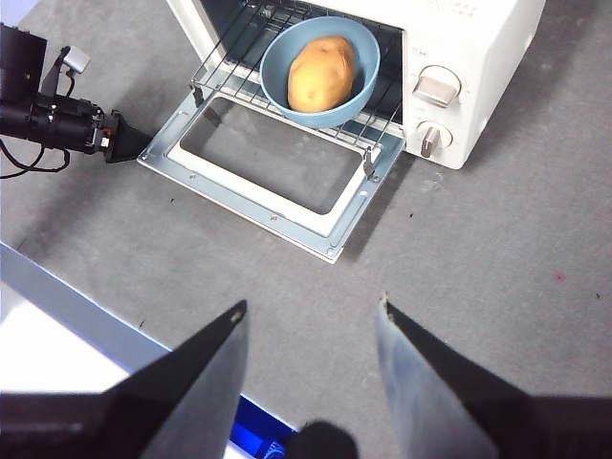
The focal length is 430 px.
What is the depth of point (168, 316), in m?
0.496
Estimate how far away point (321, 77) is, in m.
0.413
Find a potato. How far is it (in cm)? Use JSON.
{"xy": [320, 72], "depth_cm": 41.3}
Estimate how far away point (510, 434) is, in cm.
6.3
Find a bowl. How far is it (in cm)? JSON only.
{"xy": [278, 88], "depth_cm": 45.9}
